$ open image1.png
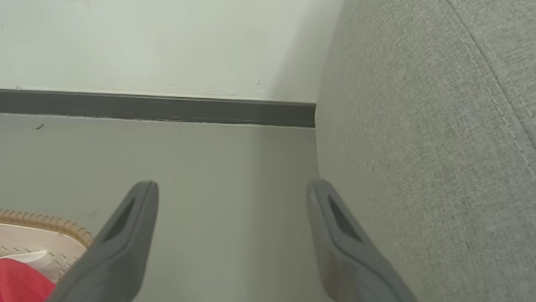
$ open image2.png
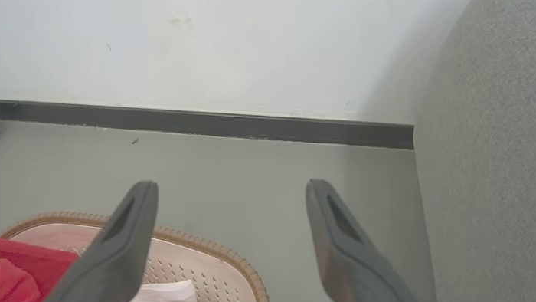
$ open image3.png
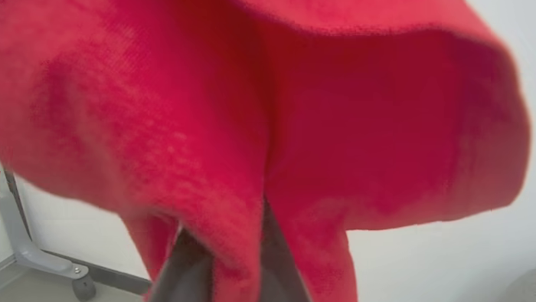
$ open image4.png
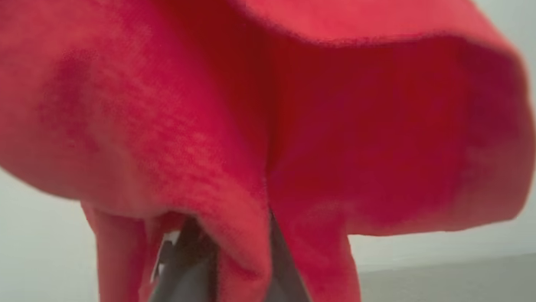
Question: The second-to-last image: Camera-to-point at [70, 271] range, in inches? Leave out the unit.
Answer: 32.8

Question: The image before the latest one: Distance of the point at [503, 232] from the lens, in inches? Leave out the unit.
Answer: 20.0

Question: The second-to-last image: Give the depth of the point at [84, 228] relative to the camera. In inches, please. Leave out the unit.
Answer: 33.2

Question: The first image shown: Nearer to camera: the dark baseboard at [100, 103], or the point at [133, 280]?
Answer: point at [133, 280]

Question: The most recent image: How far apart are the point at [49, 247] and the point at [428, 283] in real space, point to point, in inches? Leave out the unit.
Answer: 23.9

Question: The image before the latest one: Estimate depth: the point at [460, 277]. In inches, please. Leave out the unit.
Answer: 21.7

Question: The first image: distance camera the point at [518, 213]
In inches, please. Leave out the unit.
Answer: 5.4

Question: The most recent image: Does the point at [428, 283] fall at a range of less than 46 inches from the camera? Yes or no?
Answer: yes

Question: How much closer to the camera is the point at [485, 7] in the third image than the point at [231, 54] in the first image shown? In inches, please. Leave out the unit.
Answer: 3.6

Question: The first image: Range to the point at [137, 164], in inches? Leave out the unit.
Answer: 22.1

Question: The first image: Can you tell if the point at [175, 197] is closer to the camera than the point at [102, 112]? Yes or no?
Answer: yes

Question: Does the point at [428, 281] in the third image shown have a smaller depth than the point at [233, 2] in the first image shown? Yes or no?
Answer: no

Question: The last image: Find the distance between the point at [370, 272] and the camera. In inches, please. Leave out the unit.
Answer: 25.9

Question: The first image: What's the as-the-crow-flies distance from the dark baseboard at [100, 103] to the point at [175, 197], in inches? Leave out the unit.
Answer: 8.5

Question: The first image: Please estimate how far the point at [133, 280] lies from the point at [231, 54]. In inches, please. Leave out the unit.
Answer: 18.8

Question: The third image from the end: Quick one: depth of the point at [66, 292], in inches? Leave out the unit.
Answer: 2.7

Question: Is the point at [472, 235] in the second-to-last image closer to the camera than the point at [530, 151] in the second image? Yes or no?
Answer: no

